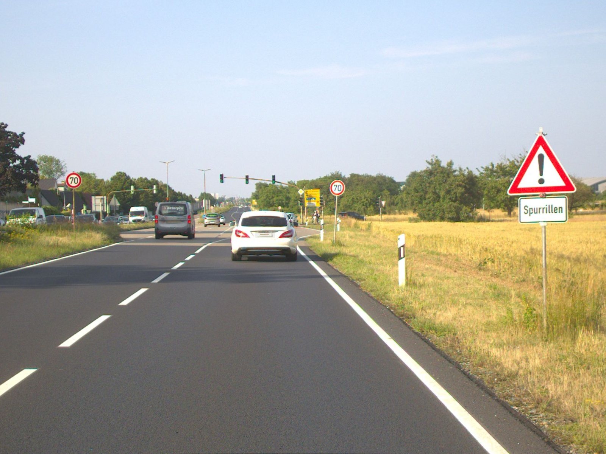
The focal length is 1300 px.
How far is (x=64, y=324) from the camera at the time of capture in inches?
645

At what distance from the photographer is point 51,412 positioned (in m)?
9.61

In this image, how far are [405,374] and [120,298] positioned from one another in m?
10.2

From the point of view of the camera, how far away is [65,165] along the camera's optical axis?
48597 mm

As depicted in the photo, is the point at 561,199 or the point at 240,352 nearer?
the point at 240,352

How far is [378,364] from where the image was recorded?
495 inches

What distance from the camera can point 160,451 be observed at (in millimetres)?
8118

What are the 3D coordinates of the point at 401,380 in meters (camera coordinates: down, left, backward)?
(1.35, -0.87, -11.48)

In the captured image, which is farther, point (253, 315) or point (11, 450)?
point (253, 315)

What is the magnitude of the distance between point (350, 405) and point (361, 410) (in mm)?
192

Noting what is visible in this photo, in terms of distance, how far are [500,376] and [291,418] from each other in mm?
3187

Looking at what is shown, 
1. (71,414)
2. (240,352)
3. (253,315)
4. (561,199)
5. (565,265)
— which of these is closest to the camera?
(71,414)

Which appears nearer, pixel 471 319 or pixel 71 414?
pixel 71 414

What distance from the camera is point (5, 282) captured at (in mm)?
25430

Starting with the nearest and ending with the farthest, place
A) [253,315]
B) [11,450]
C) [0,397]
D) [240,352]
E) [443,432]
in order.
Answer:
[11,450] → [443,432] → [0,397] → [240,352] → [253,315]

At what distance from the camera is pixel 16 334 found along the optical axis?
15440 millimetres

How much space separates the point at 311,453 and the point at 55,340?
735 centimetres

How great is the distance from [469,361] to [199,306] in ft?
23.6

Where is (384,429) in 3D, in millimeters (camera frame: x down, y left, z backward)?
(1402, -565, -9023)

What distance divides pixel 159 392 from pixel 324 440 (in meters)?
2.39

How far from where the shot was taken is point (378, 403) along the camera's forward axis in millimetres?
10070

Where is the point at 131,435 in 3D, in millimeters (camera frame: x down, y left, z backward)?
(1377, 1142, -8614)

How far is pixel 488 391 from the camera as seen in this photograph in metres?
10.9
